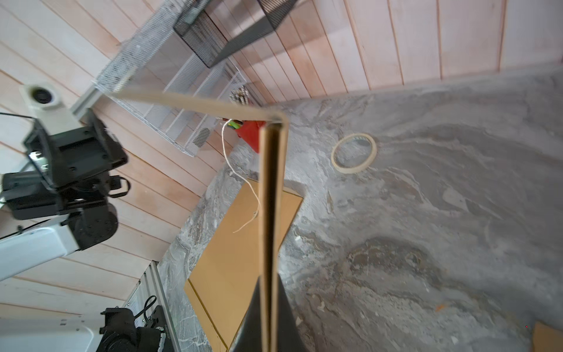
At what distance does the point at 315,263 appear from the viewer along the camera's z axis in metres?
0.356

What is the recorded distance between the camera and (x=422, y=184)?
0.314 metres

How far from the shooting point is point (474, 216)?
256 mm

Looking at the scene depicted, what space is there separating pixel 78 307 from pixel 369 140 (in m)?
0.978

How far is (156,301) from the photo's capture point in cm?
60.2

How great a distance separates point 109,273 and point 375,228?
32.71 inches

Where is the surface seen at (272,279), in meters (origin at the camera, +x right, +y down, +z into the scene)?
(0.001, 0.043, 0.084)

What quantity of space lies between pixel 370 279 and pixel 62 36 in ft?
2.964

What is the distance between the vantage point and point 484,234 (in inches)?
9.56

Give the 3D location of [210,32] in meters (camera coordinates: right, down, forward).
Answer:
(-0.184, -0.404, 0.604)

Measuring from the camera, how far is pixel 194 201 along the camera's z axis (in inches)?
30.93

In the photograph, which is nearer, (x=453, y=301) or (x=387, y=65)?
(x=453, y=301)

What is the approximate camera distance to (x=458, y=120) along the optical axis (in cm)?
32.9

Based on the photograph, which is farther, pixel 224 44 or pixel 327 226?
pixel 224 44

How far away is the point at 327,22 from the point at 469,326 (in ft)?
1.803

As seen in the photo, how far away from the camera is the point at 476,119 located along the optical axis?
0.313 metres

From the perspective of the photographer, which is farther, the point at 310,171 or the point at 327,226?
the point at 310,171
